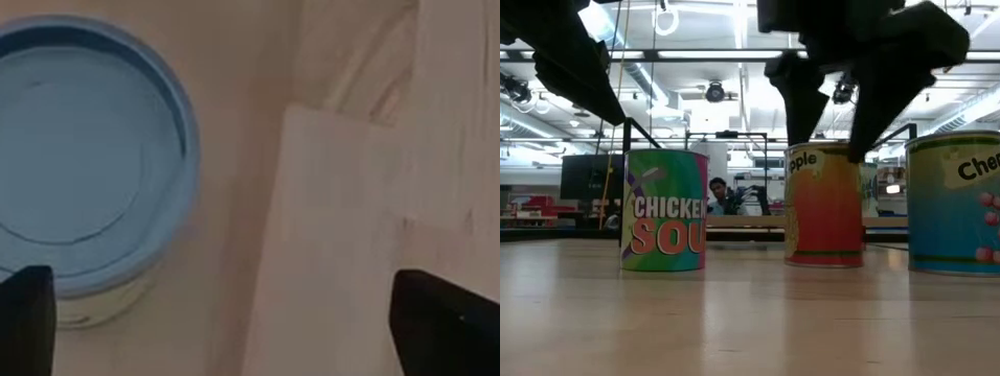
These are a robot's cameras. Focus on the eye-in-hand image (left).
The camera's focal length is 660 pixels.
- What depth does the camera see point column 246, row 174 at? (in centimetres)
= 24.1
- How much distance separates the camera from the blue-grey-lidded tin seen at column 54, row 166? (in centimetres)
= 15.1
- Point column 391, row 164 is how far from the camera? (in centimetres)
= 25.4
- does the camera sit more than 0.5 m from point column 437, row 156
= No
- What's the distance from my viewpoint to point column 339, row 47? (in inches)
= 10.4
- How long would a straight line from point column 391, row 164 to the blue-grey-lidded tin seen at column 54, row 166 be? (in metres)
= 0.142
